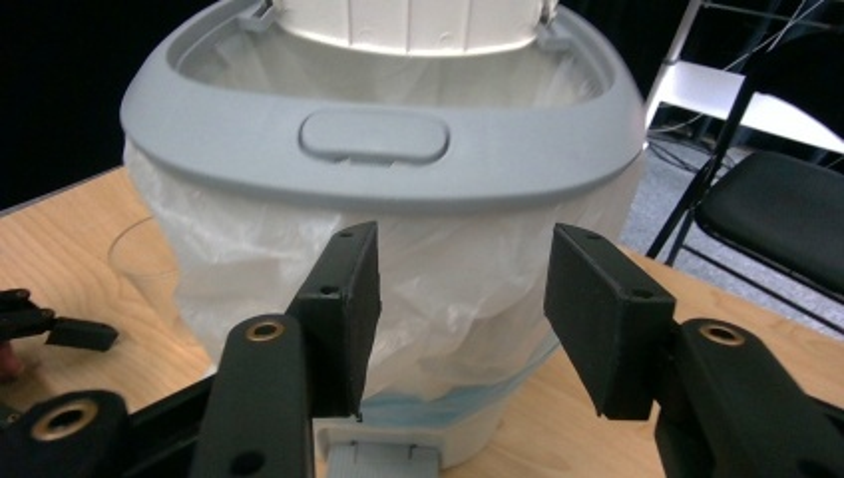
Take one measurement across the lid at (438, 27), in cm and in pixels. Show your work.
Actual size ≈ 13.8 cm
Edge pixels: (285, 27), (536, 27)
Size in the image = 536 - 285 = 251 px
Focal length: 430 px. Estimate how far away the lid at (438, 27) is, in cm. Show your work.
Distance from the camera = focal length × actual size / size in the image = 430 × 13.8 / 251 = 23.6 cm
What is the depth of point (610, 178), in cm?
12.4
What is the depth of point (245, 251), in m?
0.125
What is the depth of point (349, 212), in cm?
11.3
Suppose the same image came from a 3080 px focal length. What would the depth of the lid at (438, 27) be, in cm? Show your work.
Distance from the camera = focal length × actual size / size in the image = 3080 × 13.8 / 251 = 169.3 cm
